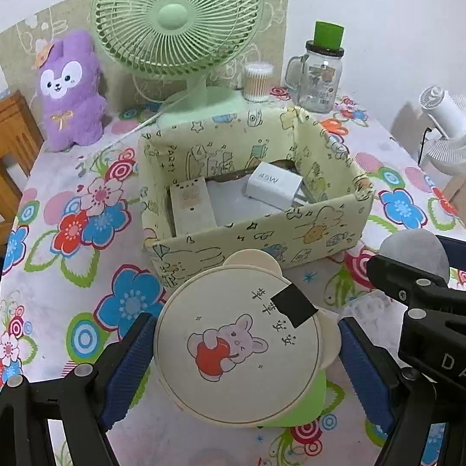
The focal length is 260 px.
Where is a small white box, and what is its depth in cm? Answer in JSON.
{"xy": [275, 185], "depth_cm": 29.4}
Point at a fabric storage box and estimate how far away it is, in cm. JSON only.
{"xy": [222, 144], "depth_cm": 28.7}
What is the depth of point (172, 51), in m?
0.25
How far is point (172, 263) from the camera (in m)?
0.19
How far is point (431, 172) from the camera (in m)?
0.94
